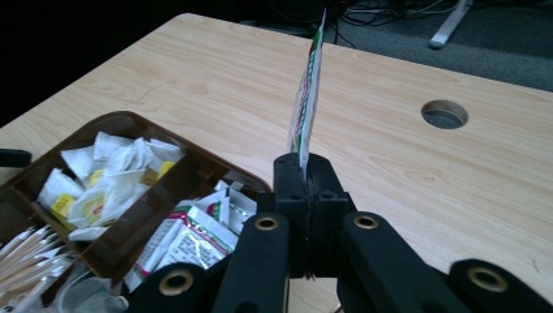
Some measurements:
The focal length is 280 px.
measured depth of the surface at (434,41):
1.458 metres
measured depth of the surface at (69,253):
0.249 metres
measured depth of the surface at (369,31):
1.639 metres
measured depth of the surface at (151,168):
0.273 metres
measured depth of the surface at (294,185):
0.087 metres
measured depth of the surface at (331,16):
1.700 metres
